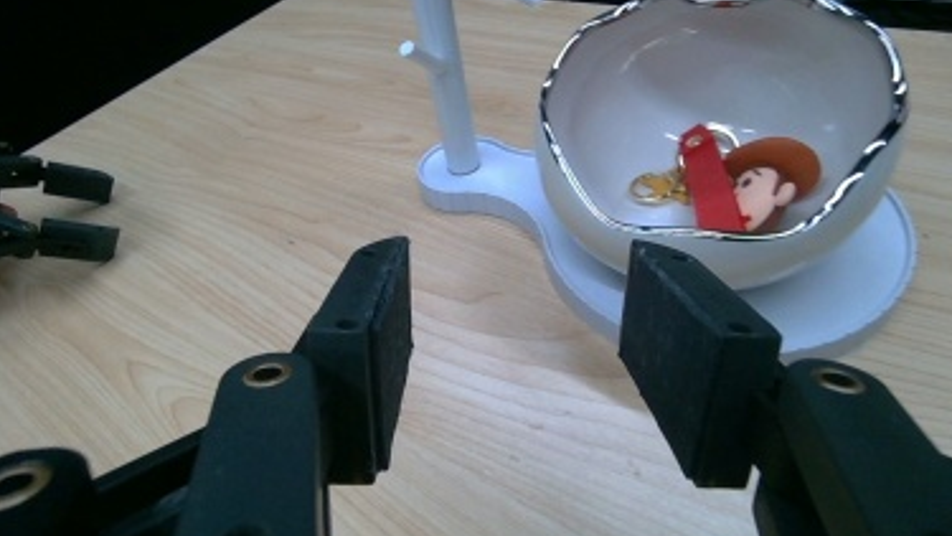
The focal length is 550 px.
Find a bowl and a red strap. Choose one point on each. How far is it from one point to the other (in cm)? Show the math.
Bowl: at (734, 54), depth ≈ 25.1 cm
Red strap: at (709, 181), depth ≈ 24.4 cm
Difference across the image ≈ 6.2 cm
Depth difference = 25.1 - 24.4 = 0.7 cm
Total distance = sqrt(difference across the image^2 + depth difference^2) = sqrt(6.2^2 + 0.7^2) = 6.2 cm
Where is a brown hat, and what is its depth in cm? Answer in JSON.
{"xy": [778, 153], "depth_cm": 23.3}
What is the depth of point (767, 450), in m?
0.071
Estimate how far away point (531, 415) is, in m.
0.229
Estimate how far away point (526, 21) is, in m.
0.491
